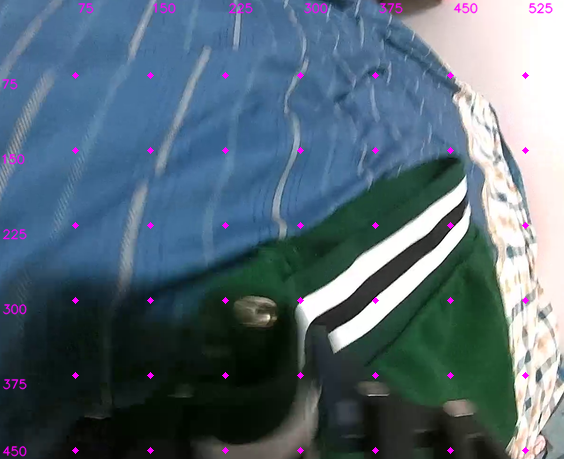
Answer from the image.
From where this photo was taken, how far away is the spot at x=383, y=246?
about 6.2 inches

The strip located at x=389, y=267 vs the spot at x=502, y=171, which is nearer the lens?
the strip located at x=389, y=267

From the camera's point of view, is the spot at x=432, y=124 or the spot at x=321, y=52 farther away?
the spot at x=432, y=124

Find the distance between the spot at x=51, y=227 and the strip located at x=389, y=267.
about 6.7 inches

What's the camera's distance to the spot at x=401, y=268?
about 6.5 inches

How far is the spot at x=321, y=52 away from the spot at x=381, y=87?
about 3.7 inches

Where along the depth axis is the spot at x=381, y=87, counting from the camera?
about 11.2 inches

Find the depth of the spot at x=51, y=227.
about 3.5 inches

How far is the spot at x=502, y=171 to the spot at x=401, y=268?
about 30.9 inches

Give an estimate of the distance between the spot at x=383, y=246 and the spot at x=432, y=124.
about 11.8 inches

